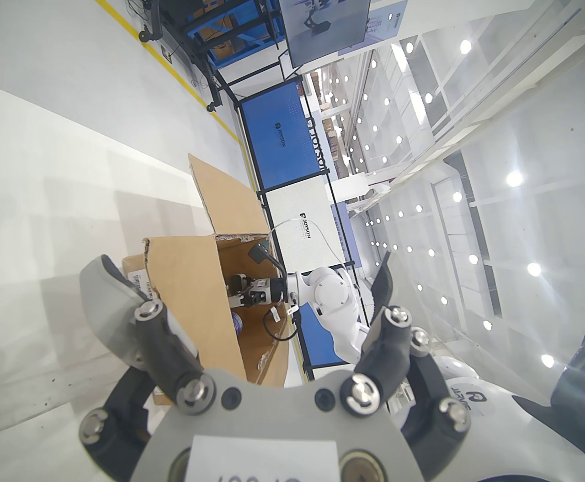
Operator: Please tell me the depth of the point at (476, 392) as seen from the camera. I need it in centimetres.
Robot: In camera coordinates, the point at (476, 392) has a depth of 38.8 cm.
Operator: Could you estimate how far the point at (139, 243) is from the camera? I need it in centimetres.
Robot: The estimated depth of the point at (139, 243) from the camera is 36.1 cm.
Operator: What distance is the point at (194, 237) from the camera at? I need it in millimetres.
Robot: The distance between the lens and the point at (194, 237) is 244 mm.
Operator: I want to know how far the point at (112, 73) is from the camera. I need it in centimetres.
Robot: Measured from the camera, the point at (112, 73) is 117.5 cm away.
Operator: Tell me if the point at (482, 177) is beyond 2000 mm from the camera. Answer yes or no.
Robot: yes
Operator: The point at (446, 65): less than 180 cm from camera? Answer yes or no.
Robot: no
